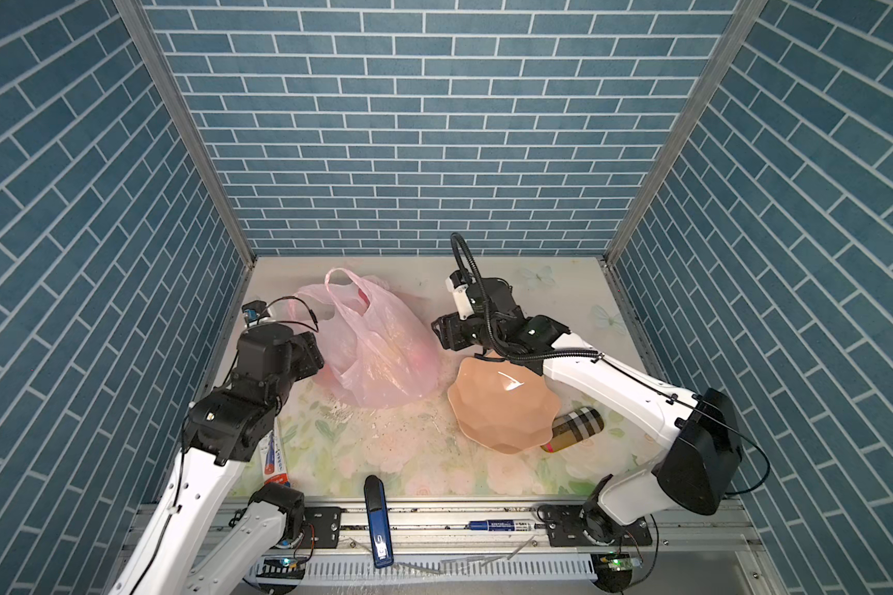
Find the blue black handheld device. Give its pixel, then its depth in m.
(374, 495), 0.774 m
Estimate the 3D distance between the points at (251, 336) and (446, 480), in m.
0.547
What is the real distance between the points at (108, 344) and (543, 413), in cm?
90.6
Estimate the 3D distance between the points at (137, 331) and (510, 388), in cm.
82.4
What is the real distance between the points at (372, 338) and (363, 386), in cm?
10.5
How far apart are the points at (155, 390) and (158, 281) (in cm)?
23.7
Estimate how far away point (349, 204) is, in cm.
111.2
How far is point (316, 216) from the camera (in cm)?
114.5
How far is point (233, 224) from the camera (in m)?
1.136
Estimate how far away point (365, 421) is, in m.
0.892
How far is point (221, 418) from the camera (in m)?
0.449
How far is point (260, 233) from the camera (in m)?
1.201
